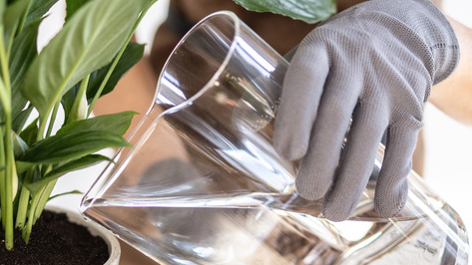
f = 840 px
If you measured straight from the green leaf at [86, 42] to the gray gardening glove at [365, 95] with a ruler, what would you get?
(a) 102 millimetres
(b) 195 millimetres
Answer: b
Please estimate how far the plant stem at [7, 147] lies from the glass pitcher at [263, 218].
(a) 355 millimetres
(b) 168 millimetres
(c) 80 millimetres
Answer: b
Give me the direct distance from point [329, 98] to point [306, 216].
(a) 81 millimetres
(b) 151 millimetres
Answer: a
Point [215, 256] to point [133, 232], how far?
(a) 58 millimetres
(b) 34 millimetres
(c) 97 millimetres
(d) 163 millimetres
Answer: a
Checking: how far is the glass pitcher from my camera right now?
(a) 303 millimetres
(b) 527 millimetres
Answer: b
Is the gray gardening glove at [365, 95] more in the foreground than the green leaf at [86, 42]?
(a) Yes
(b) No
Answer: b
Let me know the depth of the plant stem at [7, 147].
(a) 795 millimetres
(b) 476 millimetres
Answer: b
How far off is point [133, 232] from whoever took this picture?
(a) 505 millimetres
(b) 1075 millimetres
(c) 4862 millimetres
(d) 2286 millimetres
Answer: a
